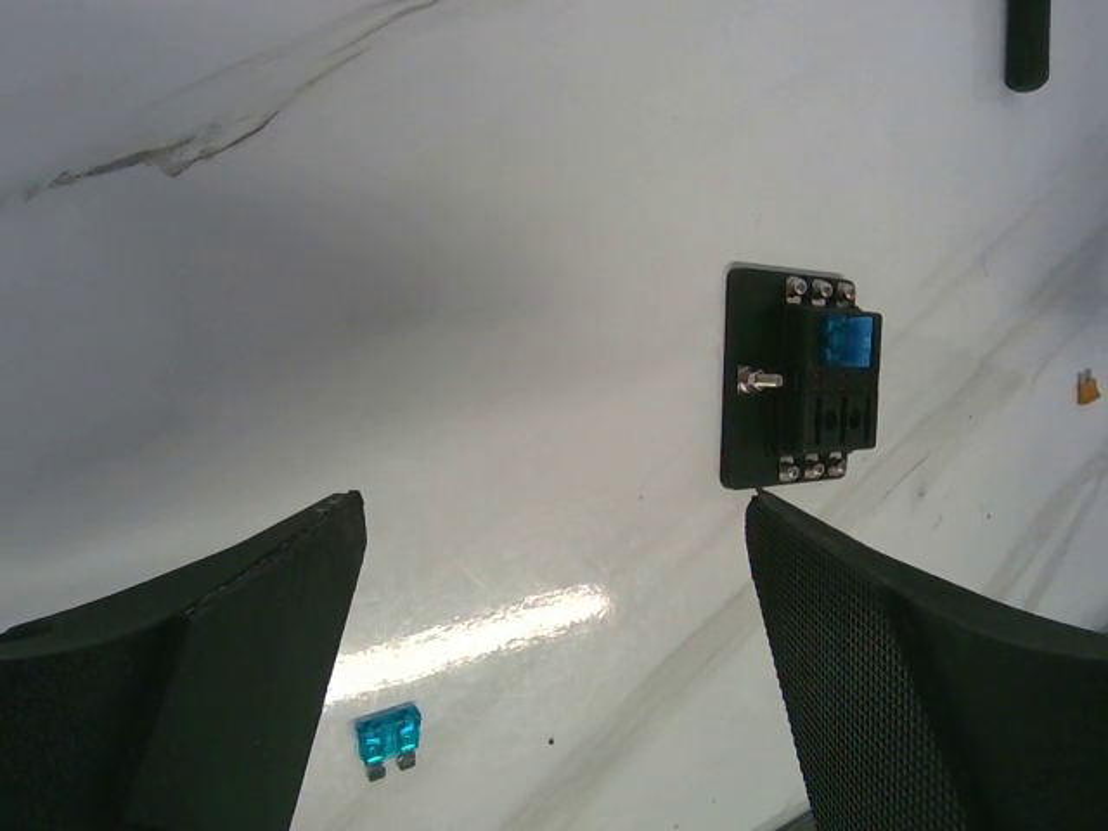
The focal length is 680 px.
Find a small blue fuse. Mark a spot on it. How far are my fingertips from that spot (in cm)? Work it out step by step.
Where the fingertips would meet: pixel (525, 500), depth ≈ 15.0 cm
Small blue fuse: pixel (390, 731), depth ≈ 20.1 cm
Ahead = object depth - fingertip depth = 20.1 - 15.0 = 5.1 cm
Right of the fingertips ≈ -4.3 cm
Down from the fingertips ≈ 7.6 cm
Straight-line distance = √(ahead² + right² + down²) = √(5.1² + (-4.3)² + 7.6²) = 10.1 cm
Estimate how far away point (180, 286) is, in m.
0.17
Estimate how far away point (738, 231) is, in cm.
26.0
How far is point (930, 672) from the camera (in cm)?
7.6
